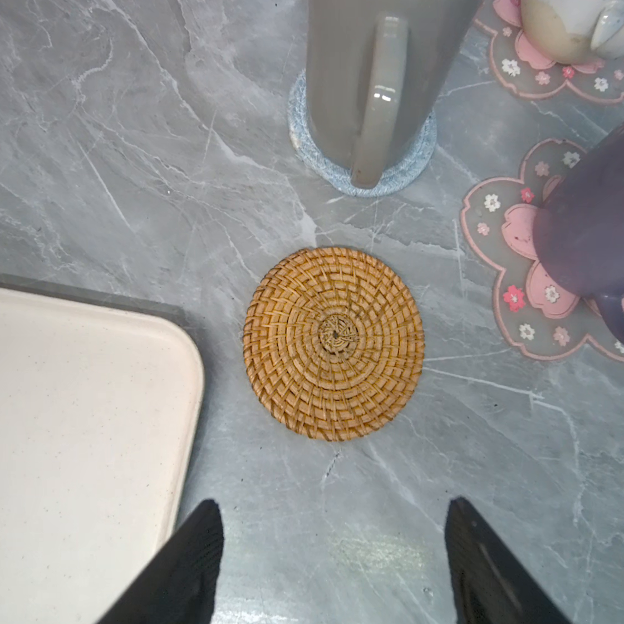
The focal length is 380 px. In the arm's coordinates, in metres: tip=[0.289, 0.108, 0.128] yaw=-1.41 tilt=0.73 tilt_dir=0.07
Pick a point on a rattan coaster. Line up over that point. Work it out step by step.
Rattan coaster: pixel (334, 343)
Spot straight below the gripper: (312, 460)
Offset right in the image ≈ 0.012 m
Offset up in the image ≈ 0.061 m
Image right, in the arm's axes = (cos(yaw), sin(yaw)) = (cos(-1.41), sin(-1.41)) = (0.160, -0.987)
Image up, in the arm's axes = (-sin(yaw), cos(yaw)) = (0.987, 0.160)
Move = offset right × image right + offset up × image up = 0.012 × (0.160, -0.987) + 0.061 × (0.987, 0.160) = (0.062, -0.002) m
Goal = tip + move = (0.289, 0.108) + (0.062, -0.002) = (0.351, 0.106) m
Length of the move = √(0.062² + (-0.002)²) = 0.062 m
Lined up before the move (within 0.02 m)? 0.062 ≥ 0.02, so no
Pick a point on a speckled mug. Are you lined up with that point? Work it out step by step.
Speckled mug: pixel (580, 16)
Spot straight below the gripper: (312, 460)
Offset right in the image ≈ 0.177 m
Offset up in the image ≈ 0.265 m
Image right, in the arm's axes = (cos(yaw), sin(yaw)) = (cos(-1.41), sin(-1.41)) = (0.160, -0.987)
Image up, in the arm's axes = (-sin(yaw), cos(yaw)) = (0.987, 0.160)
Move = offset right × image right + offset up × image up = 0.177 × (0.160, -0.987) + 0.265 × (0.987, 0.160) = (0.290, -0.132) m
Goal = tip + move = (0.289, 0.108) + (0.290, -0.132) = (0.579, -0.024) m
Length of the move = √(0.290² + (-0.132)²) = 0.319 m
Lined up (within 0.02 m)? 0.319 ≥ 0.02, so no
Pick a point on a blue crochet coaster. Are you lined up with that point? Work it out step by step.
Blue crochet coaster: pixel (413, 161)
Spot straight below the gripper: (312, 460)
Offset right in the image ≈ 0.066 m
Offset up in the image ≈ 0.178 m
Image right, in the arm's axes = (cos(yaw), sin(yaw)) = (cos(-1.41), sin(-1.41)) = (0.160, -0.987)
Image up, in the arm's axes = (-sin(yaw), cos(yaw)) = (0.987, 0.160)
Move = offset right × image right + offset up × image up = 0.066 × (0.160, -0.987) + 0.178 × (0.987, 0.160) = (0.186, -0.037) m
Goal = tip + move = (0.289, 0.108) + (0.186, -0.037) = (0.475, 0.071) m
Length of the move = √(0.186² + (-0.037)²) = 0.190 m
Lined up (within 0.02 m)? 0.190 ≥ 0.02, so no
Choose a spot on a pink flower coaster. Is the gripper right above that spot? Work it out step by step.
Pink flower coaster: pixel (523, 304)
Spot straight below the gripper: (312, 460)
Offset right in the image ≈ 0.136 m
Offset up in the image ≈ 0.086 m
Image right, in the arm's axes = (cos(yaw), sin(yaw)) = (cos(-1.41), sin(-1.41)) = (0.160, -0.987)
Image up, in the arm's axes = (-sin(yaw), cos(yaw)) = (0.987, 0.160)
Move = offset right × image right + offset up × image up = 0.136 × (0.160, -0.987) + 0.086 × (0.987, 0.160) = (0.107, -0.120) m
Goal = tip + move = (0.289, 0.108) + (0.107, -0.120) = (0.396, -0.012) m
Length of the move = √(0.107² + (-0.120)²) = 0.161 m
Lined up (within 0.02 m)? 0.161 ≥ 0.02, so no
